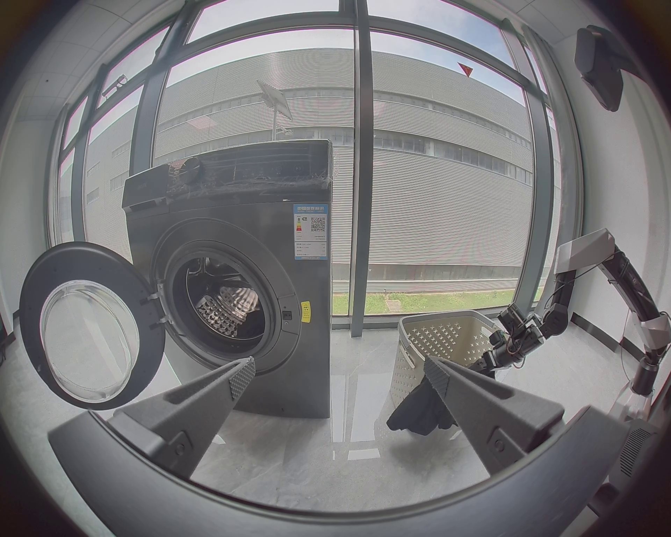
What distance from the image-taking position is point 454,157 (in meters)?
0.85

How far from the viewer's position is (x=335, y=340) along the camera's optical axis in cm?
101.5

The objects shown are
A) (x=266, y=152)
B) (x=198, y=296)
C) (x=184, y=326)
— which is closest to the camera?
(x=266, y=152)

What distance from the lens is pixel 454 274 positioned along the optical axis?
1.09 metres

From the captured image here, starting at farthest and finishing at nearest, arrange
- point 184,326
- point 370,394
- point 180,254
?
point 370,394
point 184,326
point 180,254

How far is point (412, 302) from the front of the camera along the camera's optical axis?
3.727 feet

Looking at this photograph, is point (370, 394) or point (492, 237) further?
point (492, 237)

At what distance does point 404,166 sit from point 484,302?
1192mm

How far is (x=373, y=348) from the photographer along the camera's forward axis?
0.95 meters

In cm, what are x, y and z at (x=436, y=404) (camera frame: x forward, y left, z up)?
(36.5, -26.5, -35.6)

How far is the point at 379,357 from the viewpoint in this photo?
88.8 cm

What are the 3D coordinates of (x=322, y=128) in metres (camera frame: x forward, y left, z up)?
(0.823, 0.068, 0.747)

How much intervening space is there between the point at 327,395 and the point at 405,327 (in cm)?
35.3

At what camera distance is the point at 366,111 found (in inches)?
27.06

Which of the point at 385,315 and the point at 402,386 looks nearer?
the point at 402,386

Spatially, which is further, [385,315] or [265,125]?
[385,315]

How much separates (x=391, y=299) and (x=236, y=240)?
39.17 inches

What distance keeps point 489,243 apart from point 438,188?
1.876 ft

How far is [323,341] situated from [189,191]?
0.46 metres

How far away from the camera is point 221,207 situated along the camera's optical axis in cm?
32.6

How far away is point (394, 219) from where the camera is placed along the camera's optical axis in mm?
969

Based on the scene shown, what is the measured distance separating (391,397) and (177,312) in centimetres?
83.3

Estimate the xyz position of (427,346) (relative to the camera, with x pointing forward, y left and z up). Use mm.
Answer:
(658, -378, -324)
